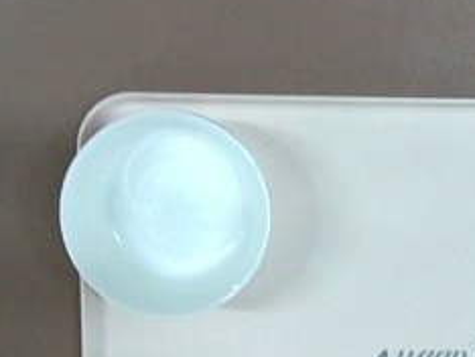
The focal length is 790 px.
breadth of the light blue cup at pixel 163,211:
12 cm
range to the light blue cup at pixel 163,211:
48 cm
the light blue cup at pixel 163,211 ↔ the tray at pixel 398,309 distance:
16 cm
